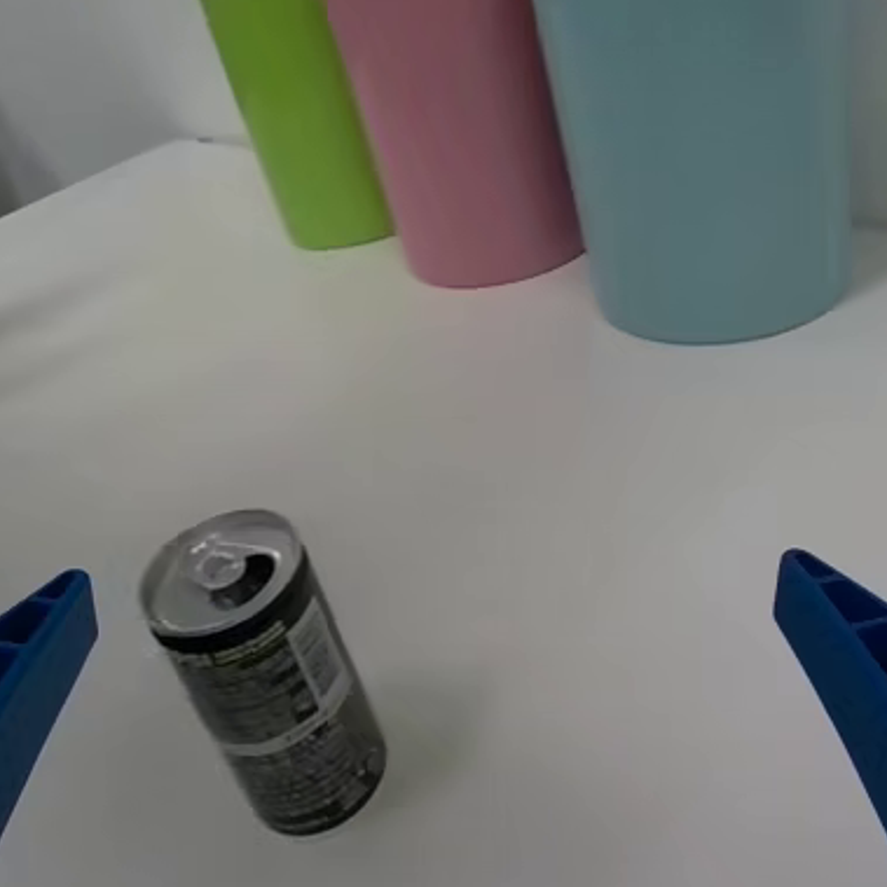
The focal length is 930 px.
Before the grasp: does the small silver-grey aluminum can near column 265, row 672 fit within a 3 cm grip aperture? Nope
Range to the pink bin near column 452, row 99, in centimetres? Approximately 57.3 cm.
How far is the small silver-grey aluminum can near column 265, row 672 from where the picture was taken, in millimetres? About 274 mm.
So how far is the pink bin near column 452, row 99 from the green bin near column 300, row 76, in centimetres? 16.5 cm
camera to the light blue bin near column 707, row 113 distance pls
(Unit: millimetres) Roughly 443 mm from the viewpoint.
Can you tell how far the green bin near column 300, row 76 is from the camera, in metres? Close to 0.687 m.
